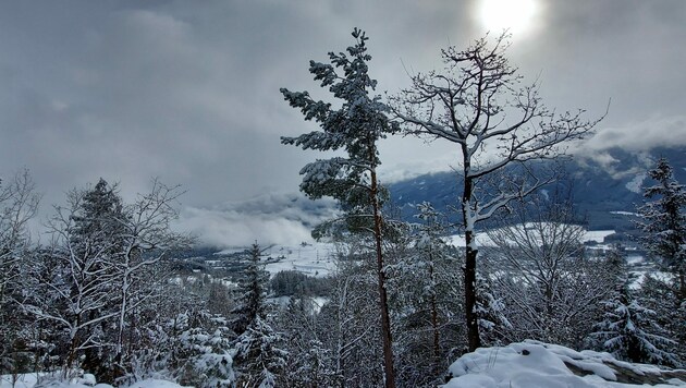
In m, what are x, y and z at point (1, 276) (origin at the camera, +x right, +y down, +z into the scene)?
(-16.16, 3.89, 16.72)

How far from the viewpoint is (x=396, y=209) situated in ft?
79.3

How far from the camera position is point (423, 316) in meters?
19.4

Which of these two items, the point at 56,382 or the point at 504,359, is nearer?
the point at 504,359

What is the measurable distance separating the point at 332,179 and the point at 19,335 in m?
19.5

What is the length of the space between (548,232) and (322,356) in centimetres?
1332

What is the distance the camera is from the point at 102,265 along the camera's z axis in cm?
1692

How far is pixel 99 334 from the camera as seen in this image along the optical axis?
18.5 meters

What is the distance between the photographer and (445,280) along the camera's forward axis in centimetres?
1719

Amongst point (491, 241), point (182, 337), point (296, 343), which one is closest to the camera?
point (182, 337)

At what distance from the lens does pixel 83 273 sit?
15.1 meters

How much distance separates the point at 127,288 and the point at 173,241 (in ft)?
9.18

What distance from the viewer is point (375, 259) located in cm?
1997

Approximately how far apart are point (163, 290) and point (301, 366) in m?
10.2

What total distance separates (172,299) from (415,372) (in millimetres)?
18475

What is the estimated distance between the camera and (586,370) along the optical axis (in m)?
5.18

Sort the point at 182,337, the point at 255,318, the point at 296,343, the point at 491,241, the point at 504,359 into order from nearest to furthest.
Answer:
1. the point at 504,359
2. the point at 182,337
3. the point at 491,241
4. the point at 255,318
5. the point at 296,343

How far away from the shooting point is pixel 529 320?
45.5 ft

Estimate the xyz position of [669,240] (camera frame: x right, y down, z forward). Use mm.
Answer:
(16276, 2310, 17625)

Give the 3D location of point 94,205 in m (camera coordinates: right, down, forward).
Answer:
(-15.08, 0.69, 21.41)

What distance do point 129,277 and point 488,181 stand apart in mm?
16380

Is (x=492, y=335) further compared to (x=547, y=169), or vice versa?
(x=492, y=335)

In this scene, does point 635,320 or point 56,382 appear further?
point 635,320
